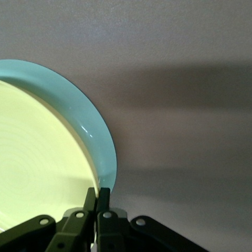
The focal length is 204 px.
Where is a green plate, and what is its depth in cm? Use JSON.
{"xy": [83, 123], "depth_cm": 16.9}
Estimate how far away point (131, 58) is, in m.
0.15
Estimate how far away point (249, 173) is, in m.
0.16
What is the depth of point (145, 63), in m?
0.14
